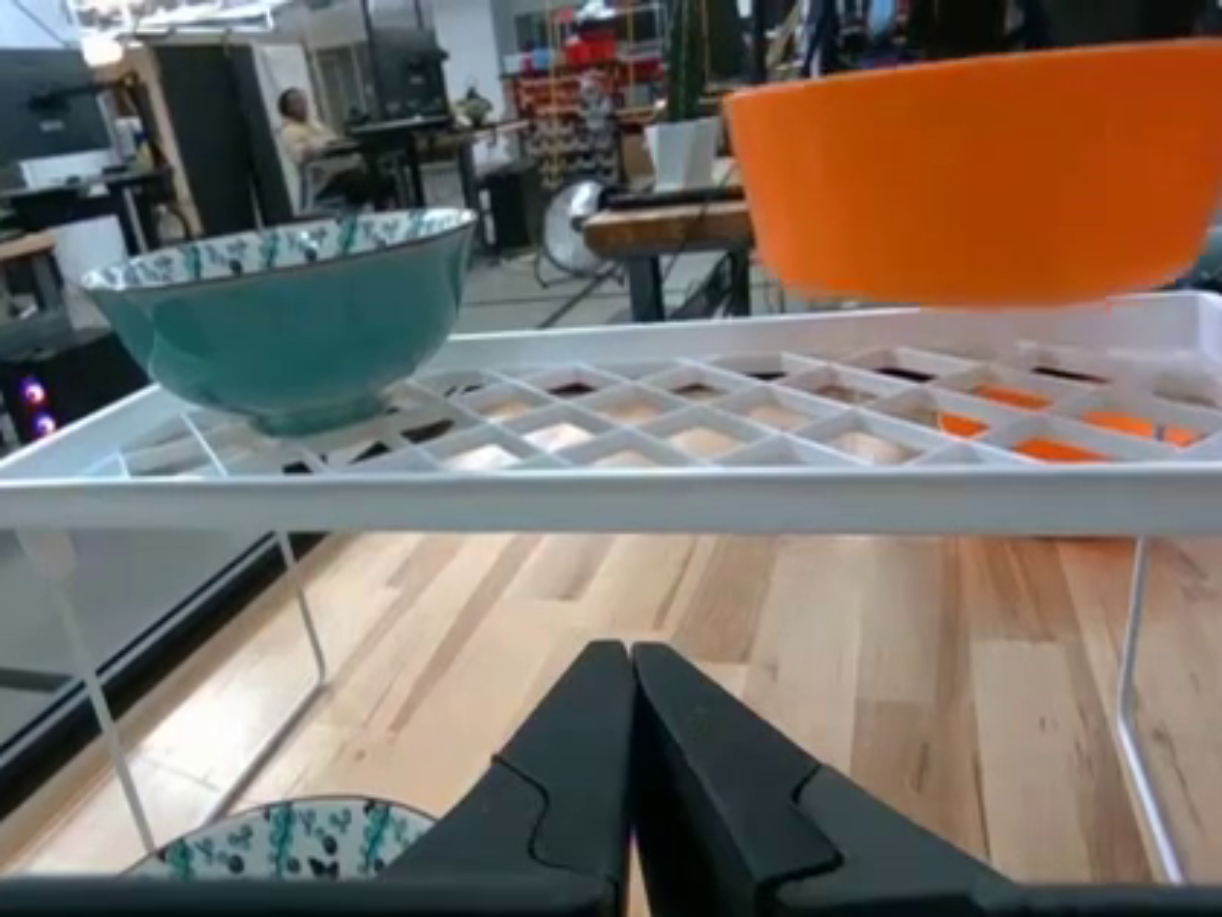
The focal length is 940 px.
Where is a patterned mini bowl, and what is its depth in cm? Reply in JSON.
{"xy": [274, 320], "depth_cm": 25.6}
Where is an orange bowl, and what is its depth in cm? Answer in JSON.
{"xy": [1002, 178], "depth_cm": 17.9}
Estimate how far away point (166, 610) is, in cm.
49.6
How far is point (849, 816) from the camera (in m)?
0.066
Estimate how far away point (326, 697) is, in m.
0.404
